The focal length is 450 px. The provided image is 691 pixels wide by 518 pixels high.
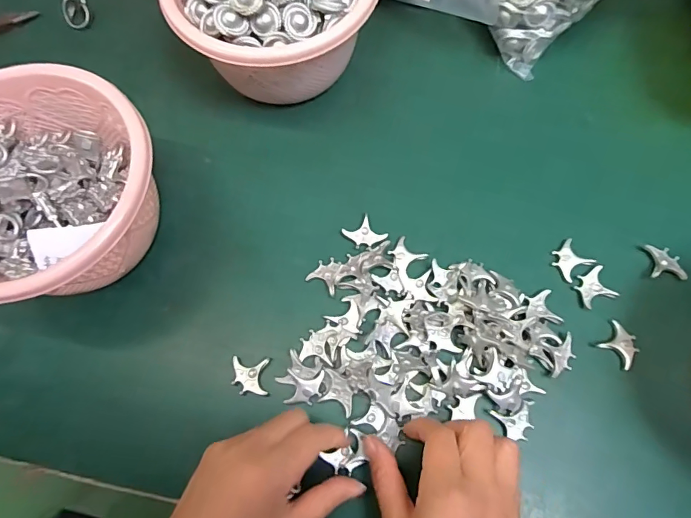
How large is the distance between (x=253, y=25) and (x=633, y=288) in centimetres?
31.5

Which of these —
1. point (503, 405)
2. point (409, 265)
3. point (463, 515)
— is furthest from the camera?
point (409, 265)

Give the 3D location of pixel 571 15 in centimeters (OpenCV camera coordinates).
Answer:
(17.7, -19.1, 35.2)

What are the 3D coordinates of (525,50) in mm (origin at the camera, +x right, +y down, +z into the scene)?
(146, -169, 363)

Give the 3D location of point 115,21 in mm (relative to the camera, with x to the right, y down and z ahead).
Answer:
(-209, -215, 407)

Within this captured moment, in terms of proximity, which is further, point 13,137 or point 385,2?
point 385,2

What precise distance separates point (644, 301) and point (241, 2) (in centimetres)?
33.6

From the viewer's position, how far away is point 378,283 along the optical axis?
0.316 m

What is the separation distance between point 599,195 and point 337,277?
0.211 meters

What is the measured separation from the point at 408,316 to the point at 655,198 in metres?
0.211

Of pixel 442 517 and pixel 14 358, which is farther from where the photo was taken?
pixel 14 358

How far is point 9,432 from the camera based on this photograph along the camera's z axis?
289mm

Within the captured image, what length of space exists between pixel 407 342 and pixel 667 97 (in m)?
0.291

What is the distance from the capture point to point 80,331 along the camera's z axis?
309 mm

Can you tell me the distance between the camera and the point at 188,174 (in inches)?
13.72

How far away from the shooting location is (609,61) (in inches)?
14.63

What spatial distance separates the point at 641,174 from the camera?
343 mm

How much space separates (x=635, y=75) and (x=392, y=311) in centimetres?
28.2

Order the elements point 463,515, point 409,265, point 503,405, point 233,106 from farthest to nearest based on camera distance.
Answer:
point 233,106 → point 409,265 → point 503,405 → point 463,515

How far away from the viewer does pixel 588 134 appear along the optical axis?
14.14 inches

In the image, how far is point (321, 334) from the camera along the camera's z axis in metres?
0.305

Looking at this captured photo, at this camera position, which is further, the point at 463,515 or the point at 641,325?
the point at 641,325

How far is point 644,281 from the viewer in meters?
0.316
